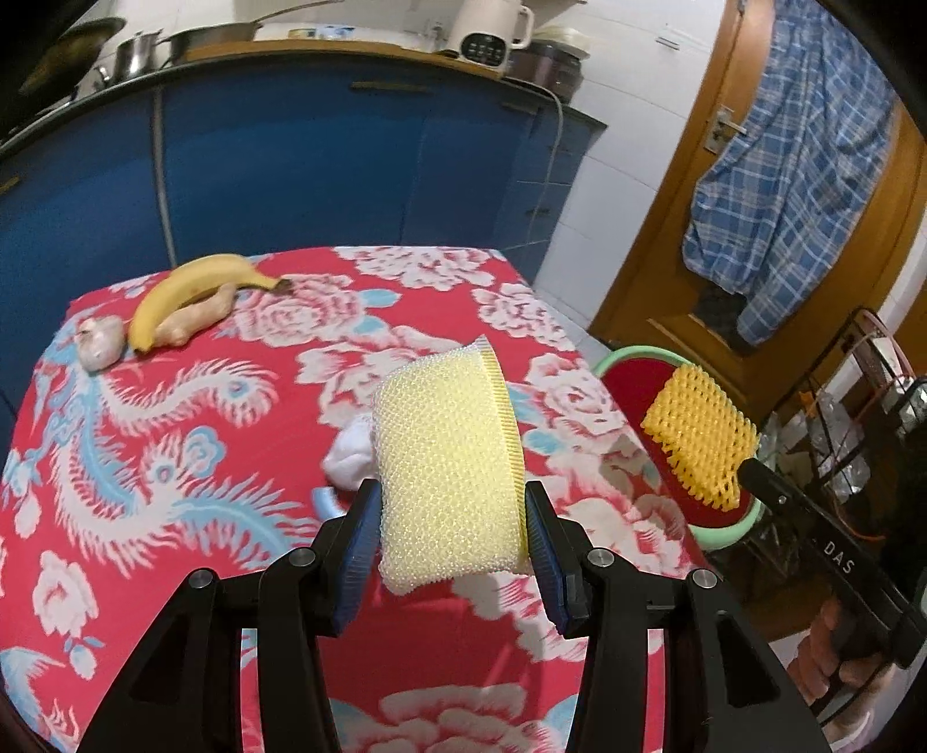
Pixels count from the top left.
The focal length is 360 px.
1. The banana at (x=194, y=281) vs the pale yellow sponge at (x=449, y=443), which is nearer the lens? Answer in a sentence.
That's the pale yellow sponge.
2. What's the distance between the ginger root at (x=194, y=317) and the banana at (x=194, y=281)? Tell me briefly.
Around 0.050m.
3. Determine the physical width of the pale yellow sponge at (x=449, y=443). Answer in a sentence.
It's about 0.050m across.
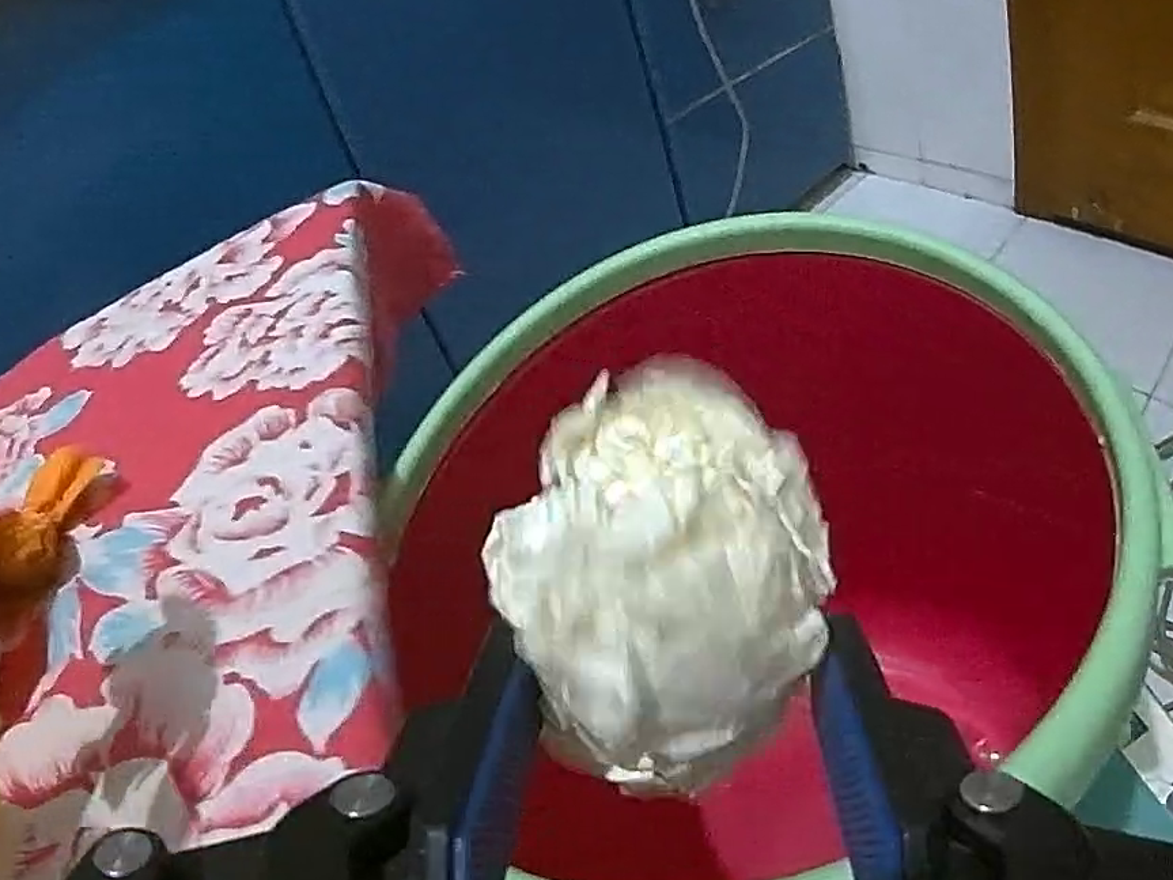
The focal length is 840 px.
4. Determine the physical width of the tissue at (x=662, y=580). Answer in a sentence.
It's about 0.044m across.
